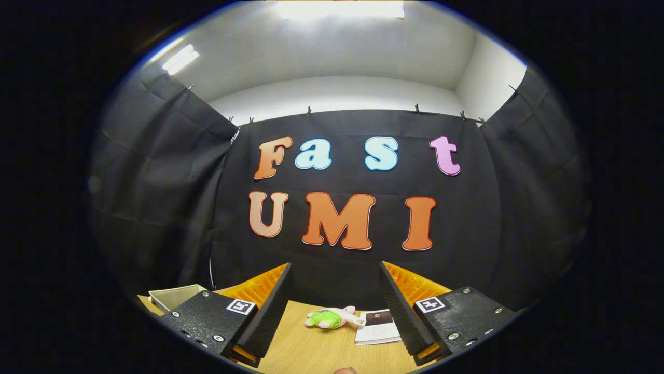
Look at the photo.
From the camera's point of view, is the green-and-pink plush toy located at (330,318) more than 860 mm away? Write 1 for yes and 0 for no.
0

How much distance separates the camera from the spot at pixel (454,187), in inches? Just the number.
30.6

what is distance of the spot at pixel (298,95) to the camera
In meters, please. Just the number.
1.848

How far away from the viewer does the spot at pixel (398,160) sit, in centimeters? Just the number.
89.7

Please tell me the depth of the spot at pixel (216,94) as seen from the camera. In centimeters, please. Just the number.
195.0

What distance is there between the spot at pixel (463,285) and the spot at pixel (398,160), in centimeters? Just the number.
90.9

